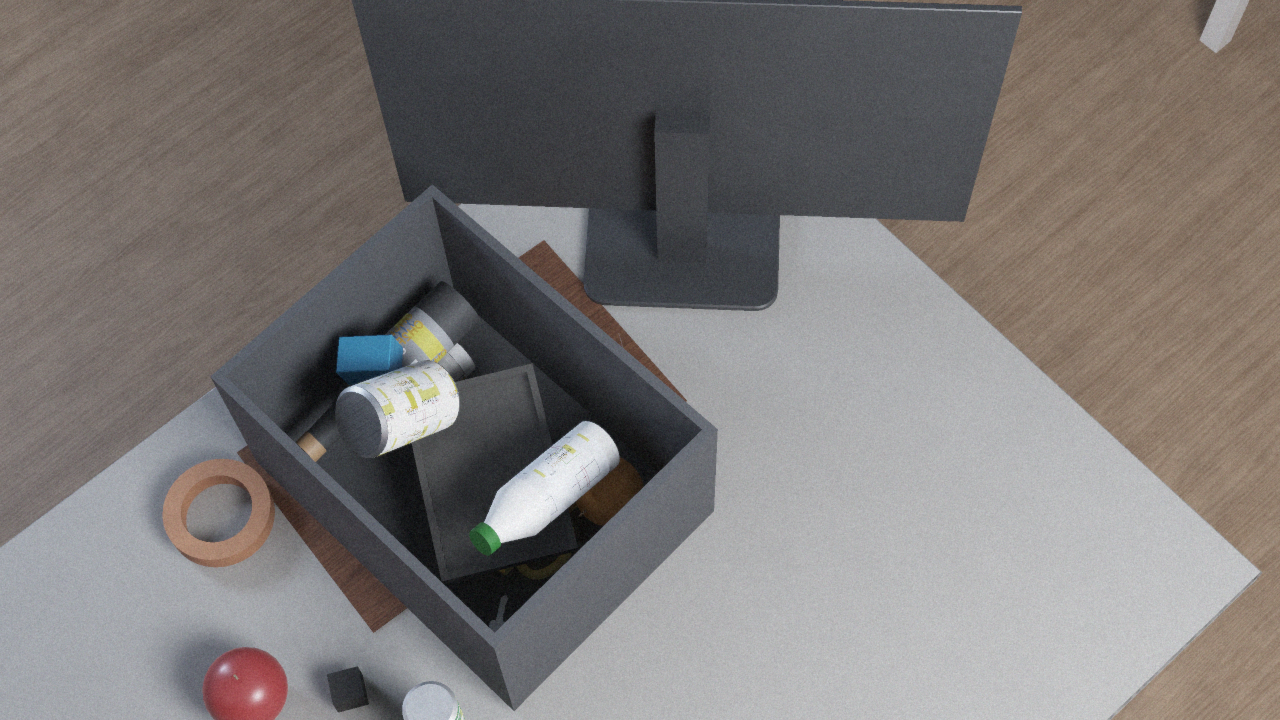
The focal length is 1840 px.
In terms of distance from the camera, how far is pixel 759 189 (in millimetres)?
1987

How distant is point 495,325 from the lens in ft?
6.727

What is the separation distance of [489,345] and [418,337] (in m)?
0.133

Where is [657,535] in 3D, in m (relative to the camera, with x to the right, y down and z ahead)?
(0.018, 0.177, 1.857)

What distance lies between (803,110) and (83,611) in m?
0.913

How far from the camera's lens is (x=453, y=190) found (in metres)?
2.024

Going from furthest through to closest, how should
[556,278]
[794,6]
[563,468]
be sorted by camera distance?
[556,278] > [563,468] > [794,6]

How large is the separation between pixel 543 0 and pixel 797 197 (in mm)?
423

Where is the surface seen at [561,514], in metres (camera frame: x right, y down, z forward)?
(-0.080, 0.158, 1.881)

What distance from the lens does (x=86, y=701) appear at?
1.895 metres

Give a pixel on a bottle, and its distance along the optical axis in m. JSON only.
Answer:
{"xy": [547, 487], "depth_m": 1.788}

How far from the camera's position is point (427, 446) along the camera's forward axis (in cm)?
191.2

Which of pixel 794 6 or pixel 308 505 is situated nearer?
pixel 794 6

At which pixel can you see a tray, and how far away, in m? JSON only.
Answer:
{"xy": [482, 465], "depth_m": 1.903}

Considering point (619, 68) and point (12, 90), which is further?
point (12, 90)

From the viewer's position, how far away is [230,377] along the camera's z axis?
1815 mm

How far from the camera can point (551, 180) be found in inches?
78.48

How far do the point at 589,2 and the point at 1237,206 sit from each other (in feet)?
4.814

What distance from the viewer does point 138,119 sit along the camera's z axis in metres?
2.918
